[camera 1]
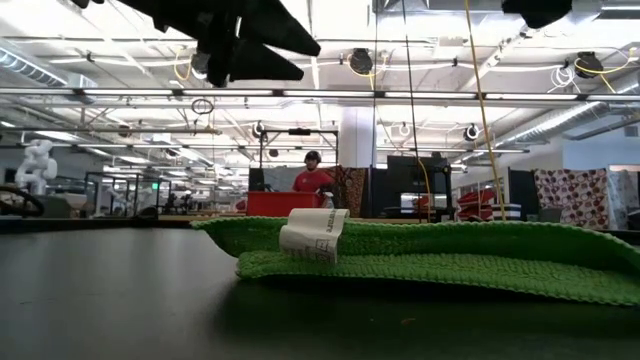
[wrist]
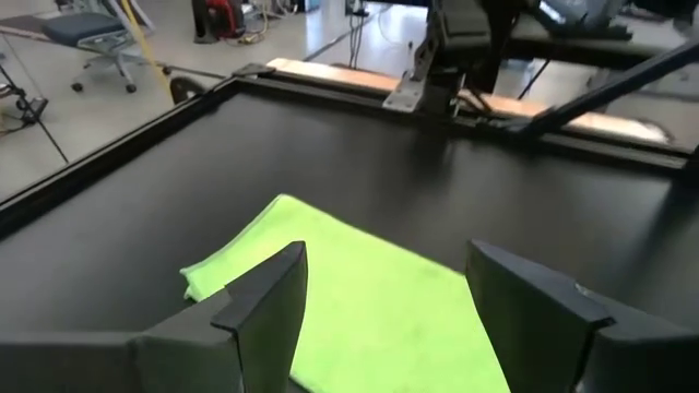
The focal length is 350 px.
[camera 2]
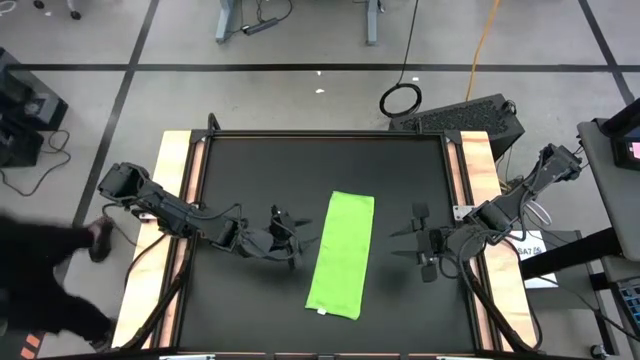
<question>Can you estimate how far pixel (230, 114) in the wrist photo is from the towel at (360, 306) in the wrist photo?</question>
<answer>41.5cm</answer>
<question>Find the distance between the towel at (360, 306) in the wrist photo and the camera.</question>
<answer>29.7cm</answer>
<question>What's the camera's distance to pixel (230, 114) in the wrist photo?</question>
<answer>57.5cm</answer>
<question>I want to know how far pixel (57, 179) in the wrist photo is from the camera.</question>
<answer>41.0cm</answer>
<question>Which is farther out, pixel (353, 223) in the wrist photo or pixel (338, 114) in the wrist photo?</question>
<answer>Pixel (338, 114) in the wrist photo</answer>
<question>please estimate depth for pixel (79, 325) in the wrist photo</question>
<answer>28.5cm</answer>
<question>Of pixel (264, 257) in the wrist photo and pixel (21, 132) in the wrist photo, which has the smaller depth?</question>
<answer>Pixel (264, 257) in the wrist photo</answer>
